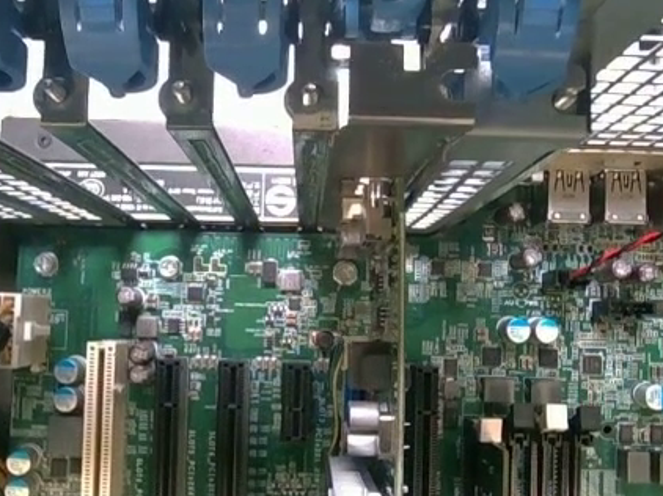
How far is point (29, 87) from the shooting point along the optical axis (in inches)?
3.96

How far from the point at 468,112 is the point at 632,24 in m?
0.03

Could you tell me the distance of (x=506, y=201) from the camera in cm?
20.5

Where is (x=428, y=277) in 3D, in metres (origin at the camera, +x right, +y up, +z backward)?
(0.032, -0.010, -0.209)

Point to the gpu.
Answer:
(398,314)

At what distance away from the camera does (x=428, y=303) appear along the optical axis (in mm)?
208

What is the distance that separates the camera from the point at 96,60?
90 mm

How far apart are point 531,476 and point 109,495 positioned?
0.14 m

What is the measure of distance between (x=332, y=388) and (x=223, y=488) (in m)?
0.05

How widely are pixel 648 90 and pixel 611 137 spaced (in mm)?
33

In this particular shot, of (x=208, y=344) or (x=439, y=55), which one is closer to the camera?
(x=439, y=55)

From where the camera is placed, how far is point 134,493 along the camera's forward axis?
0.642ft

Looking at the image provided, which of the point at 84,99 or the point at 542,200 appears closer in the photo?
the point at 84,99

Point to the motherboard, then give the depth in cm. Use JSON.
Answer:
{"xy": [242, 300], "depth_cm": 20.6}

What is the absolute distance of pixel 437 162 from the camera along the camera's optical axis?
119 millimetres

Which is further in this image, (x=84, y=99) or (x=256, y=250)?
(x=256, y=250)

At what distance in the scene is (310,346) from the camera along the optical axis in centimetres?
20.5

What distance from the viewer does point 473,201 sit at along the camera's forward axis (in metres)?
0.16

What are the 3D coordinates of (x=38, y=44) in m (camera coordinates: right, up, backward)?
(-0.046, 0.032, -0.097)
